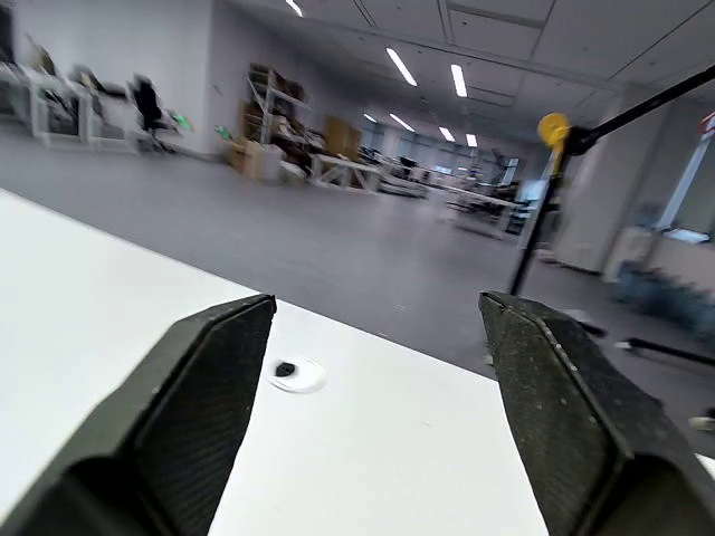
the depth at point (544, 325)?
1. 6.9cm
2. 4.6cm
1
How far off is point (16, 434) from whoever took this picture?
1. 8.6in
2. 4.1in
1
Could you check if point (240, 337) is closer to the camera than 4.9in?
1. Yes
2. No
1
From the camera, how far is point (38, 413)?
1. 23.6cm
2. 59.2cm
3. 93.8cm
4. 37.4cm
1
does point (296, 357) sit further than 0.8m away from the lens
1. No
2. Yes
1
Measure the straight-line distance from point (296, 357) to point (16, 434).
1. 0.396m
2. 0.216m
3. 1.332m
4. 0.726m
2
